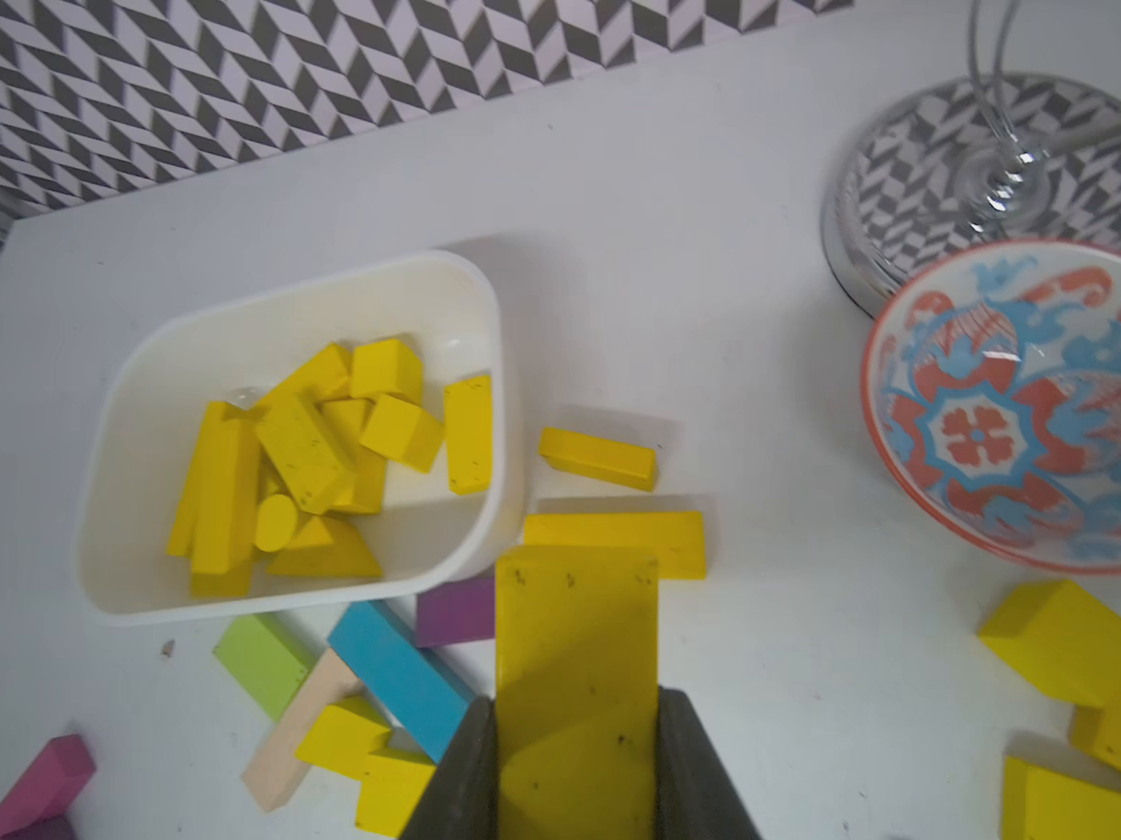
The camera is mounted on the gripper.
> Moving straight from the camera at a steady speed, which of the yellow block at column 575, row 595 or the yellow brick at column 1062, row 639 would be reached sooner?
Options: the yellow brick | the yellow block
the yellow block
> A rope from the camera is just long enough to reach the yellow brick at column 1062, row 639. Would it reach the yellow cube at column 386, row 370 too?
Options: no | yes
no
> In a left-right flipped copy of this picture, which side would the yellow cube at column 386, row 370 be on relative to the yellow brick at column 1062, row 639, right or left?
Options: right | left
right
> Moving sideways, through which edge could the yellow brick at column 1062, row 639 leave the frame after the shorter trip: right or left?
Options: left | right
right
> If the yellow block at column 575, row 595 were moved to exactly where the yellow cube at column 386, row 370 is, would it look bigger in the photo?
Options: yes | no
no
> A robot computes the horizontal offset from the yellow block at column 575, row 595 to the yellow cube at column 386, row 370 in image pixels, with x increasing rightward. Is that offset negative or positive?
Options: positive | negative
negative
